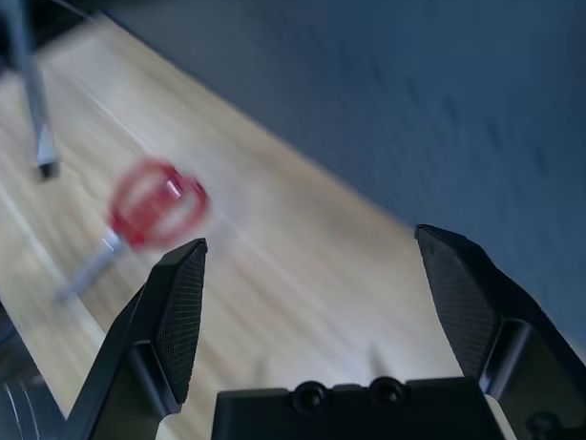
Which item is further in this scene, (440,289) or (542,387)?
(440,289)

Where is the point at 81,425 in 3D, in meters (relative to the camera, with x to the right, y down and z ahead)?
(-0.037, 0.036, 0.064)

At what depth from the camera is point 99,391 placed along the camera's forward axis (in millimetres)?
69

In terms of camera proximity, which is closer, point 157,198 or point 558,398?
point 558,398

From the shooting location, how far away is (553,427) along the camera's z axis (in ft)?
0.21

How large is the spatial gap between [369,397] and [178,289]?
5.7 centimetres

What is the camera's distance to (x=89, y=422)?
2.54 inches

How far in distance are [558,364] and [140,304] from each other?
0.09 meters

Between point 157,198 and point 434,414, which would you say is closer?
point 434,414

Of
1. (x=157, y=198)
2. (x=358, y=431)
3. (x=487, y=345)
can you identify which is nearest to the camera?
(x=358, y=431)

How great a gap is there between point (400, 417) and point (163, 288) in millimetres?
62

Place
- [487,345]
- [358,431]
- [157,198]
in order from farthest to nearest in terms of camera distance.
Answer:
1. [157,198]
2. [487,345]
3. [358,431]

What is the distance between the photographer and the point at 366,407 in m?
0.06

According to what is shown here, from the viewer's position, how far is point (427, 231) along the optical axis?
12.2 centimetres

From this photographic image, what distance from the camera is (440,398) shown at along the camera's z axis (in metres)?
0.06

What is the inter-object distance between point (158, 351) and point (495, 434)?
0.07 metres

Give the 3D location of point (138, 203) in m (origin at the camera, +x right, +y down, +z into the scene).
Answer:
(-0.159, -0.017, 0.387)

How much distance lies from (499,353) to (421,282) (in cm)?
24.6

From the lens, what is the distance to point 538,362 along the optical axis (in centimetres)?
7.3

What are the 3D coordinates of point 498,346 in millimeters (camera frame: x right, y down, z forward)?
(45, 27, 81)

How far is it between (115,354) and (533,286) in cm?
32.7

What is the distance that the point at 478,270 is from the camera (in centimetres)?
9.2

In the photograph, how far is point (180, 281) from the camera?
10.1cm
